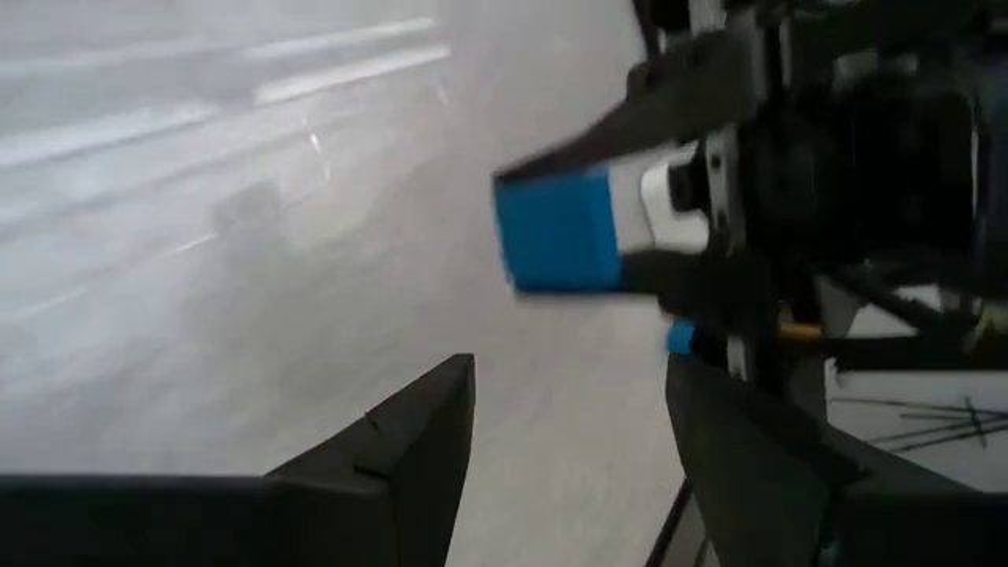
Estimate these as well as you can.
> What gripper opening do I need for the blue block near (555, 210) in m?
0.033 meters
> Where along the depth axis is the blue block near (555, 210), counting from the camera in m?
0.145 meters
